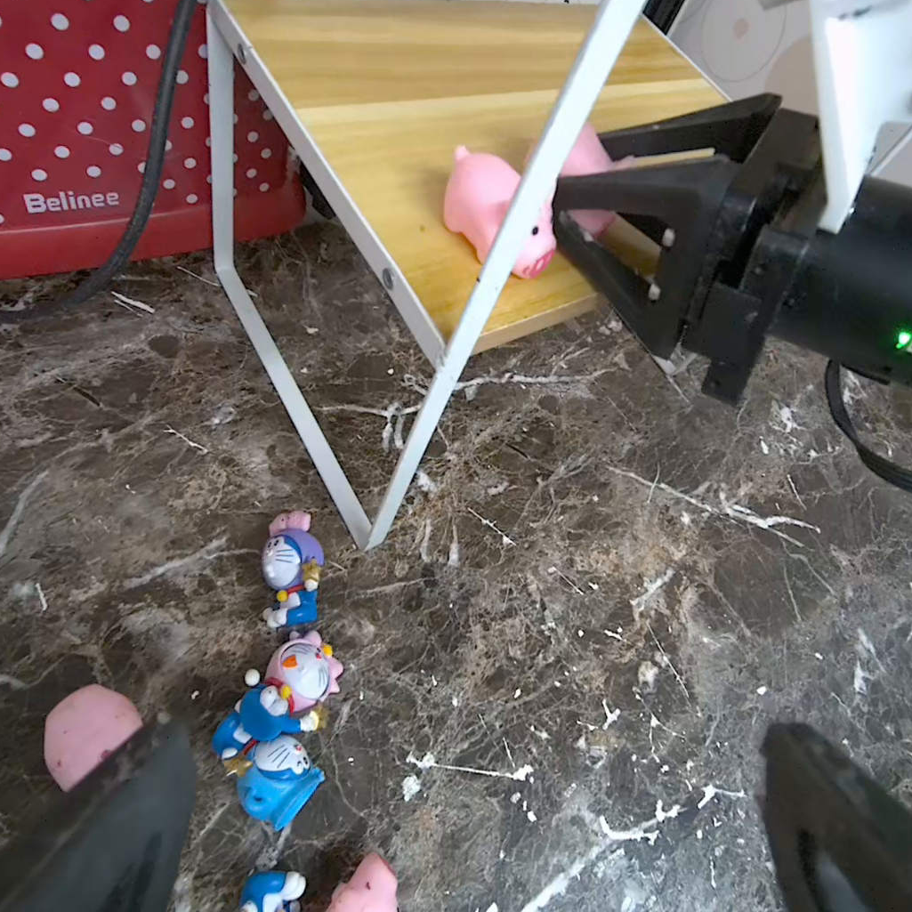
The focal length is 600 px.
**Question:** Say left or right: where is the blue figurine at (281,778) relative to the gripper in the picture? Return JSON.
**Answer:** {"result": "left"}

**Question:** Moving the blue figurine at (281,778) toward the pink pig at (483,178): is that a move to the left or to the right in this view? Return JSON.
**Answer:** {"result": "right"}

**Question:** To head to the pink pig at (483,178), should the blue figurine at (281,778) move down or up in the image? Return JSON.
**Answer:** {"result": "up"}

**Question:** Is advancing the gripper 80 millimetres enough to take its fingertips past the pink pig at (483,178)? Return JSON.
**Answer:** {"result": false}

